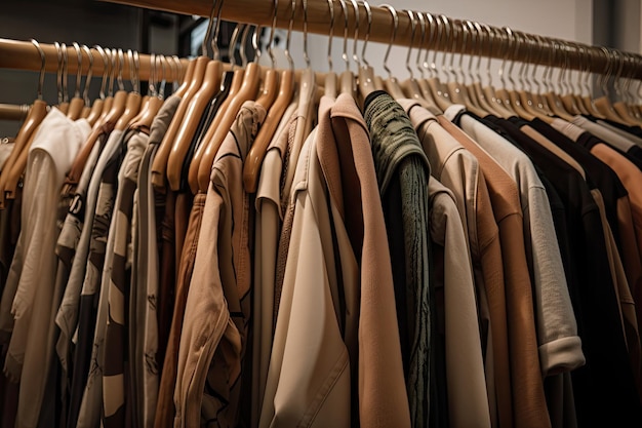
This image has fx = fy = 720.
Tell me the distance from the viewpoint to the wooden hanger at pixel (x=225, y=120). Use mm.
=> Approx. 1158mm.
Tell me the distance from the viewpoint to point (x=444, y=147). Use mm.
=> Approx. 1144mm.
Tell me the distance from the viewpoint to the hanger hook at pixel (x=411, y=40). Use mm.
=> Approx. 1361mm.
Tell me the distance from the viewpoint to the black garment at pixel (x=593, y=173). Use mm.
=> Approx. 1244mm.
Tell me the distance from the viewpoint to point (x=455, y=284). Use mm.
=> Approx. 1031mm.
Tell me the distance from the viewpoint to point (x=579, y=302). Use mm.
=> Approx. 1139mm.
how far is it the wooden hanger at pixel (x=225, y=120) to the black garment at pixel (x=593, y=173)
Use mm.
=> Approx. 638mm.
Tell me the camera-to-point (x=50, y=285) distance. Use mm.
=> Approx. 1234mm.
